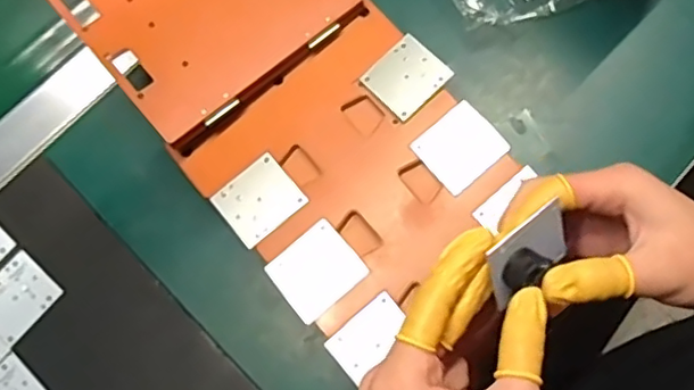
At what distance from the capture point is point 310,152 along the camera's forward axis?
1.434 feet

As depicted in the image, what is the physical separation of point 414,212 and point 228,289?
0.139m

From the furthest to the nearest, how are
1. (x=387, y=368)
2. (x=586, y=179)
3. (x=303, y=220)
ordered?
(x=303, y=220) > (x=586, y=179) > (x=387, y=368)

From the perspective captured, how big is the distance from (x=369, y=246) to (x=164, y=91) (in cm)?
16.4

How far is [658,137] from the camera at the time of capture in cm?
43.3

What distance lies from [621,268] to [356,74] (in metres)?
0.225

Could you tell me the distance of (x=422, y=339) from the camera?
283 millimetres

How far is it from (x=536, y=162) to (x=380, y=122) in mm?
111

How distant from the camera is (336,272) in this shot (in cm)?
41.3

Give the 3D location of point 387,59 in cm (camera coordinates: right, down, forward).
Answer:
(2.8, -9.1, 44.0)

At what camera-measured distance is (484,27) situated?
463 millimetres

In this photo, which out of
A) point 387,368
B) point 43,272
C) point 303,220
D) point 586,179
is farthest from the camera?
point 43,272

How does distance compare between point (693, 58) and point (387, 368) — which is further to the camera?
point (693, 58)

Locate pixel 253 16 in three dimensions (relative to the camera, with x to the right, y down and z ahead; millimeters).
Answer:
(-61, -119, 444)

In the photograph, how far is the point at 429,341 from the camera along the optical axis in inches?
11.18

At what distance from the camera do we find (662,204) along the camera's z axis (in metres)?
0.306

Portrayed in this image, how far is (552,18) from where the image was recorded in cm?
46.1

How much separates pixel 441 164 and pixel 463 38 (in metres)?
0.110

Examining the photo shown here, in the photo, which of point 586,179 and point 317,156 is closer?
point 586,179

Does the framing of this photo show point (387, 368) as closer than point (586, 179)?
Yes

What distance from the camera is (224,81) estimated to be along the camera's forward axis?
43.6cm

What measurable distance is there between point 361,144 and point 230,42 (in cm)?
10.9

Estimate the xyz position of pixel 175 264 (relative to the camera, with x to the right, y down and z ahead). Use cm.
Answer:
(-11.4, 4.6, 46.9)
